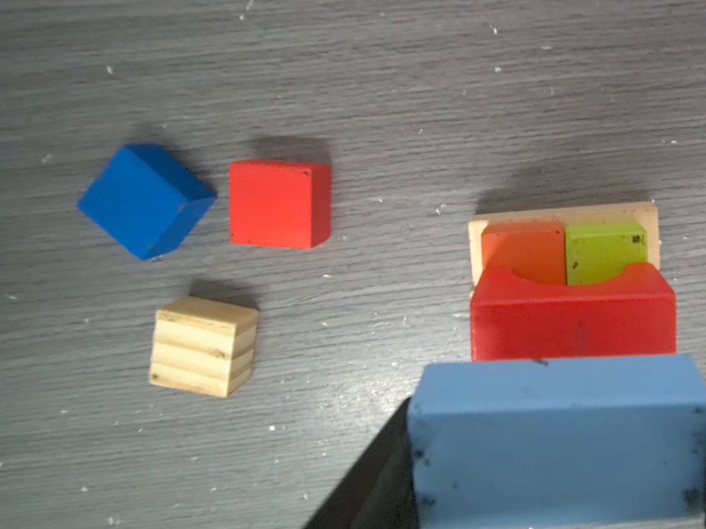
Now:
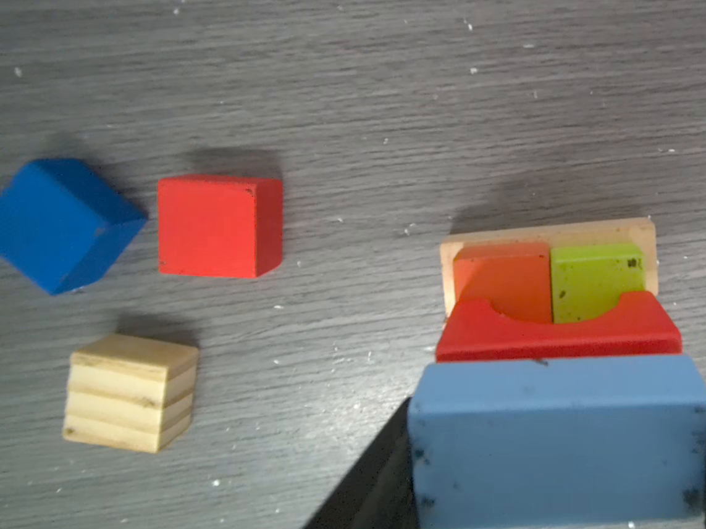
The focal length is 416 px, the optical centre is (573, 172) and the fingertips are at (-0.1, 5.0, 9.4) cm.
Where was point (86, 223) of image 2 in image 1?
[170, 200]
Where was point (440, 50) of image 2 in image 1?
[469, 52]
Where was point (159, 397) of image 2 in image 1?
[229, 350]
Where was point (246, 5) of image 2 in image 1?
[301, 12]
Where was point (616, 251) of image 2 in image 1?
[622, 229]
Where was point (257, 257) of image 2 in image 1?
[312, 231]
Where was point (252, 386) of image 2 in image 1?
[303, 344]
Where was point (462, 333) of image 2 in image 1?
[493, 291]
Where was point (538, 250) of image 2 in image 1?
[554, 227]
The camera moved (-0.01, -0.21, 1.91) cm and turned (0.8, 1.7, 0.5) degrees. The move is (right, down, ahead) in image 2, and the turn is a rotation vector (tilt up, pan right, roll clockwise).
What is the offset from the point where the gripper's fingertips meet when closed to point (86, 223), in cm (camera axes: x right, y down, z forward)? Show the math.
Match in image 1: (170, 200)
Lens distortion: small
Corrected for the turn = (170, 200) rotated by (-0.8, -1.7, -0.5) degrees = (145, 210)
Parallax in x = 145 − 86 = 59 px
Pixels from centre = 145 − 573 = -428 px
Depth = (focal length × move right − pixels from centre × move ahead) / parallax = (416 × (-0.01) − (-428) × 1.91) / 59 = (-4.16 − (-817.48)) / 59 = 813.32 / 59 = 13.8 cm
Right of the camera = (x − centre x) × depth / focal length = (86 − 573) × 13.8 / 416 = -16.2 cm
Down from the camera = (y − centre y) × depth / focal length = (223 − 172) × 13.8 / 416 = 1.7 cm
Offset = (right, down, depth) − fingertips = (-16.2, 1.7, 13.8) − (-0.1, 5.0, 9.4) = (-16.1, -3.3, 4.4) cm
Would the fingertips close on that exact spot? no
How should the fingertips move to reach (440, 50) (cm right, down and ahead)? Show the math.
Match in image 1: (469, 52)
Lens distortion: small
Corrected for the turn = (469, 52) rotated by (-0.8, -1.7, -0.5) degrees = (455, 58)
Parallax in x = 455 − 440 = 15 px
Pixels from centre = 455 − 573 = -118 px
Depth = (focal length × move right − pixels from centre × move ahead) / parallax = (416 × (-0.01) − (-118) × 1.91) / 15 = (-4.16 − (-225.38)) / 15 = 221.22 / 15 = 14.7 cm
Right of the camera ≈ -4.7 cm
Down from the camera ≈ -4.0 cm
Offset = (right, down, depth) − fingertips = (-4.7, -4.0, 14.7) − (-0.1, 5.0, 9.4) = (-4.6, -9.0, 5.3) cm
Would the fingertips close on that exact spot? no
